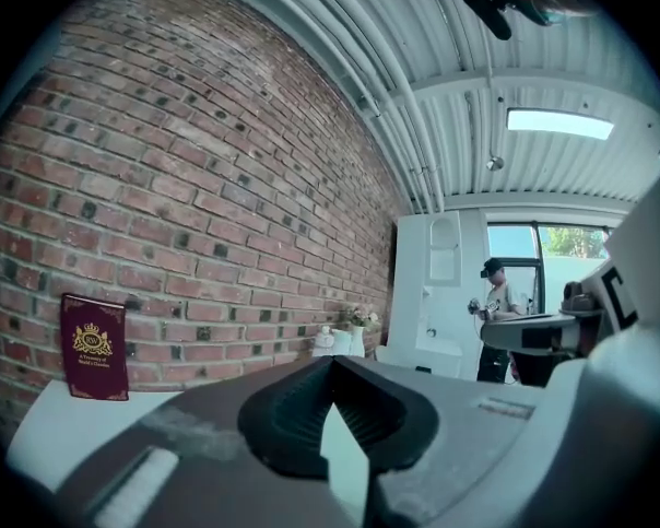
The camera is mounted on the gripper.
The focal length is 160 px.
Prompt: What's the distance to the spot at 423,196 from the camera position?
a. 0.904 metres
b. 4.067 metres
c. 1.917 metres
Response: c

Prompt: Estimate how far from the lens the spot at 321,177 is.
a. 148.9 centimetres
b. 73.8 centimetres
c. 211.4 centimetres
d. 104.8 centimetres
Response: b

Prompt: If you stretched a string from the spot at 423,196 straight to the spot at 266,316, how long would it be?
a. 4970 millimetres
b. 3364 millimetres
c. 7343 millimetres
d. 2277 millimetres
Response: d

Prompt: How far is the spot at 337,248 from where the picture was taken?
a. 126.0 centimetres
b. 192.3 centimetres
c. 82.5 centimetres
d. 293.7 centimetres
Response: c

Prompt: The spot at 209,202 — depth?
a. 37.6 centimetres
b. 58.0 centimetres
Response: a

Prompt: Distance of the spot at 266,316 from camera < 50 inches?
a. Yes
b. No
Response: a

